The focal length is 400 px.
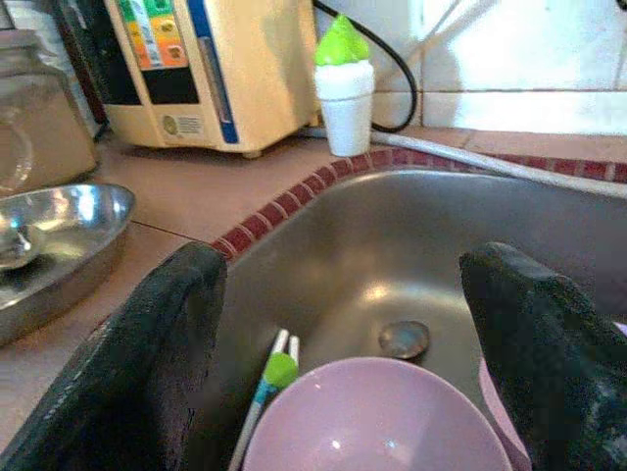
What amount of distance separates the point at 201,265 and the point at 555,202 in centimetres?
30.3

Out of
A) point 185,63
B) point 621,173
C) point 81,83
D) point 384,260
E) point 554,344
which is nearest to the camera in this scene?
point 554,344

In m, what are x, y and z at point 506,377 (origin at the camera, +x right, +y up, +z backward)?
(0.039, -0.030, -0.079)

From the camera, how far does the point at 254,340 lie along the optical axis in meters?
0.290

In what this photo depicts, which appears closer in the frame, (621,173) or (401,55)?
(621,173)

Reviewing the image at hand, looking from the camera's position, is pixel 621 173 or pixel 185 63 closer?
pixel 621 173

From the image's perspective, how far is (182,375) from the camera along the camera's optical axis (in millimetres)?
72

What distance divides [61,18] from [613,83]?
1.772ft

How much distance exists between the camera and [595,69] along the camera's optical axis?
32.7 centimetres

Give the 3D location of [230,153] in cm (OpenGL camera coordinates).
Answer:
(-9.0, 8.1, -42.1)

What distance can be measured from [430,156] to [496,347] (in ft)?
0.954

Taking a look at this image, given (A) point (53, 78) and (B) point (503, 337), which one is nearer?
(B) point (503, 337)

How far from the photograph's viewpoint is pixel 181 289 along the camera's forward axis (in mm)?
73

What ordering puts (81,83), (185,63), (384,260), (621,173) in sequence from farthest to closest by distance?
(81,83), (384,260), (185,63), (621,173)

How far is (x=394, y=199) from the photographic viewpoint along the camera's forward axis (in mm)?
362

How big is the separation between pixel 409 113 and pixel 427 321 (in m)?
0.207

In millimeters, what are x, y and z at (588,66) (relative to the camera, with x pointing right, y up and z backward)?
(231, 137, -329)

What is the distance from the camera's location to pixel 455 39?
0.370 meters

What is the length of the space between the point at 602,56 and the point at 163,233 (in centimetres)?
37.9

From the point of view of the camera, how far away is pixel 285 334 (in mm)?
318

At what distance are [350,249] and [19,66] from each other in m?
0.336

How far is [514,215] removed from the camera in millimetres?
321

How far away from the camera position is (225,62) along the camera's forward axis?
32.0 cm
